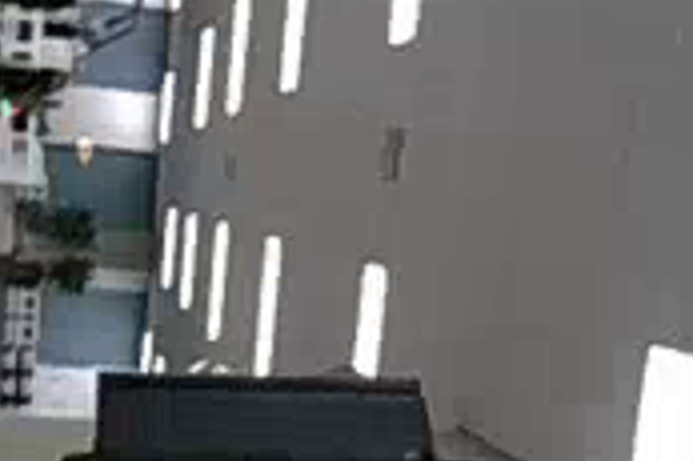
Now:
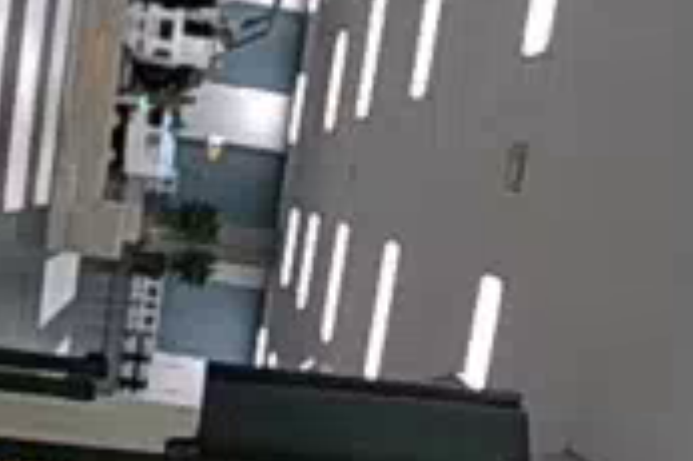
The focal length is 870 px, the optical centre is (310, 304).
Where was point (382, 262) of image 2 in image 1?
[265, 257]
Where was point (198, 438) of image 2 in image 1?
[95, 453]
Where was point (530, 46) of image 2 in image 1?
[397, 35]
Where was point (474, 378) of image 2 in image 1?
[366, 366]
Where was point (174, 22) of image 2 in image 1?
[32, 23]
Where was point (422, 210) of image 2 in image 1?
[303, 203]
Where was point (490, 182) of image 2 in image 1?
[367, 172]
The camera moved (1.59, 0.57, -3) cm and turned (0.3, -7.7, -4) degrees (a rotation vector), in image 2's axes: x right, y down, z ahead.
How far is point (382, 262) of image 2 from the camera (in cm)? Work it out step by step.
Match in image 1: (265, 257)
Lens distortion: small
With the camera's turn undone = (265, 257) rotated by (-0.3, 7.7, 4) degrees = (385, 263)
Disparity in x = 385 − 382 = 3 px, too small to triangulate
Depth ≈ 663.7 cm
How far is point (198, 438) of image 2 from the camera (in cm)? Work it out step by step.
Match in image 1: (95, 453)
Lens distortion: small
With the camera's turn undone = (95, 453) rotated by (-0.3, 7.7, 4) degrees = (206, 443)
Disparity in x = 206 − 198 = 8 px, too small to triangulate
Depth ≈ 172.0 cm
